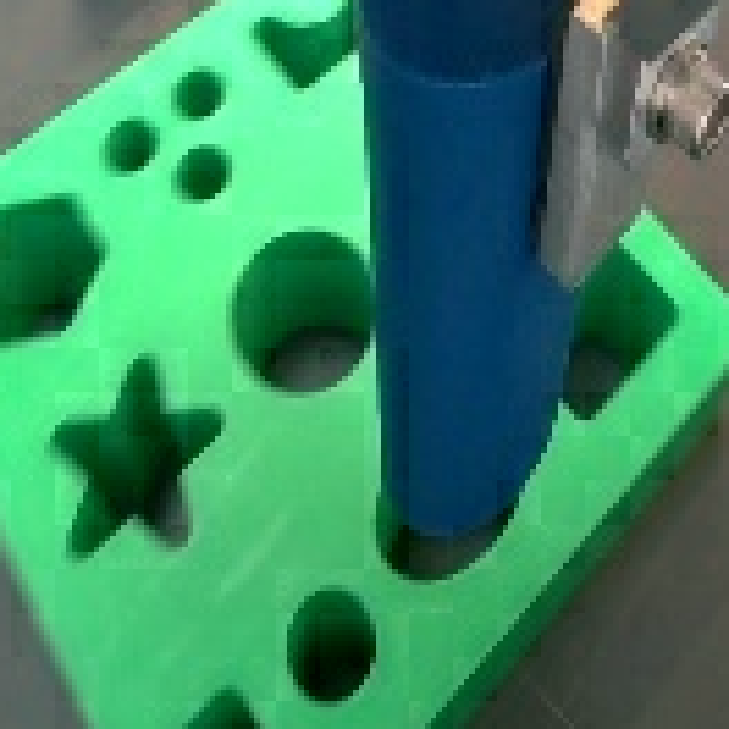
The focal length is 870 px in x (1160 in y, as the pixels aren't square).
- Compare the depth of pixel [328, 234] and pixel [173, 637]. Which is farther?
- Pixel [328, 234].
- Give the 3D distance separating the green board @ [80, 604] and pixel [13, 488]. Report lengths in cm. Round it.
- 4 cm.
- Estimate the camera's range to pixel [461, 41]. Report lengths in cm. Round it.
- 11 cm.
